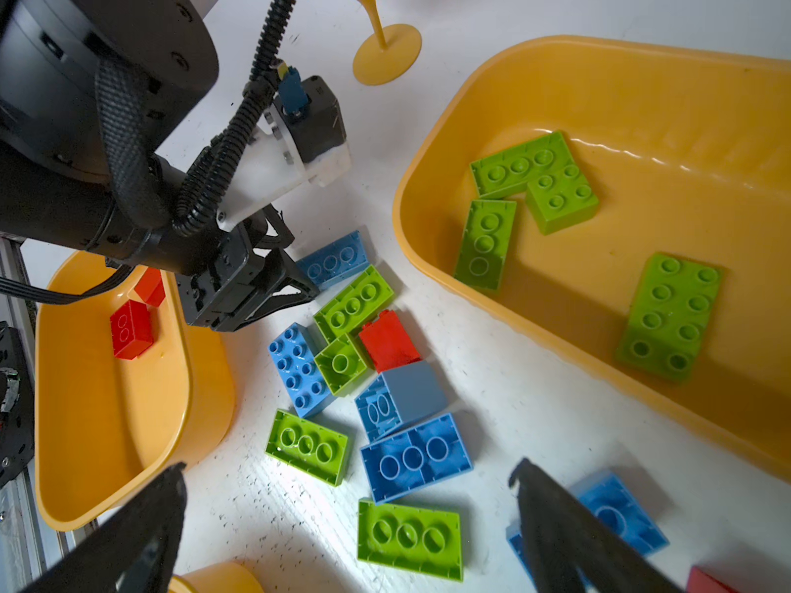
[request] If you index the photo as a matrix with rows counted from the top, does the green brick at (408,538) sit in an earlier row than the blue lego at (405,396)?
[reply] no
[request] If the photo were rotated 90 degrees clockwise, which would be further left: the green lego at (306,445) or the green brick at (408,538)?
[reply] the green brick
